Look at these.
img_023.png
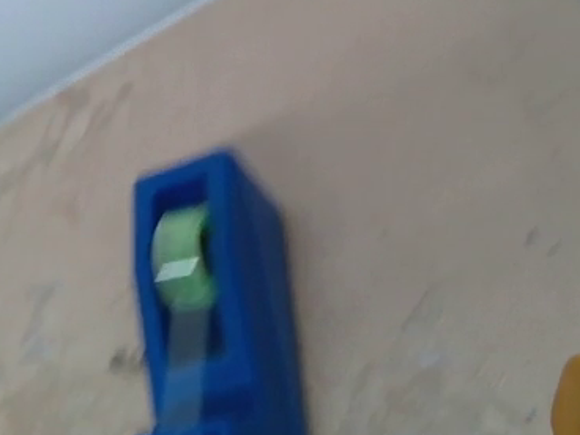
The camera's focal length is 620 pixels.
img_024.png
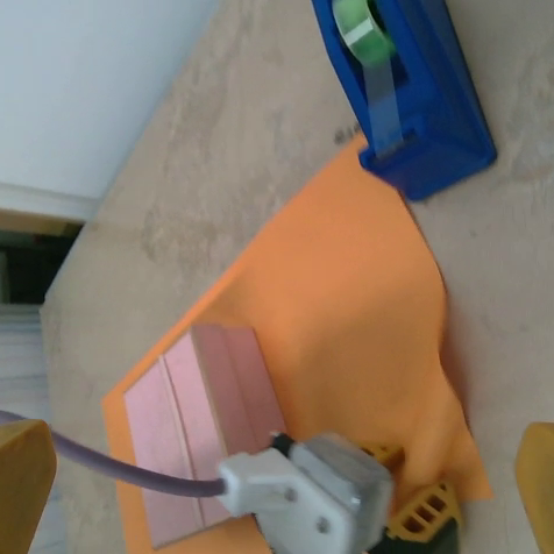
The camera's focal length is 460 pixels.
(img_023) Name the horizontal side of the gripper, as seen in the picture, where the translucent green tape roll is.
left
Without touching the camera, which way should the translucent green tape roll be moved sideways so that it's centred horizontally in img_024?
left
